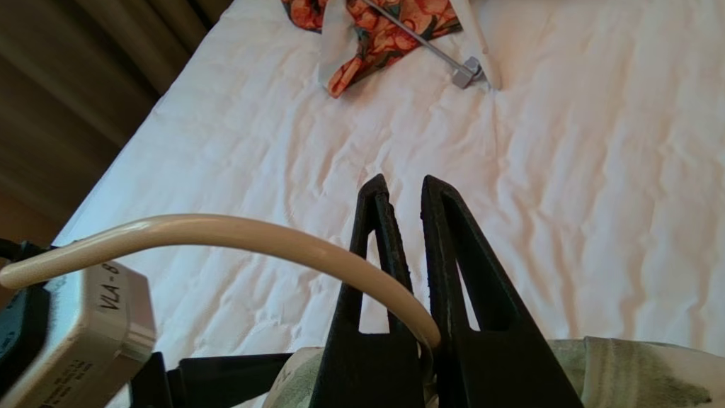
Query: Is point x=151, y=200 nearer to the camera than point x=71, y=9, or the other way round?
Result: Point x=151, y=200
Query: distance from camera to point x=14, y=223?
Result: 142.0 centimetres
Query: need distance point x=151, y=200 to point x=663, y=316
Result: 78.9 centimetres
Query: whether point x=476, y=3 is farther from the viewer than point x=35, y=202
Answer yes or no.
Result: No
Query: Checking: how far is point x=663, y=316 from my camera right now?
Result: 47.4 centimetres
Query: From where this photo was taken, how far away is point x=652, y=212?
Result: 53.5 centimetres
Query: What is the direct line distance between point x=14, y=223 and point x=35, y=202?
Result: 8.2 centimetres
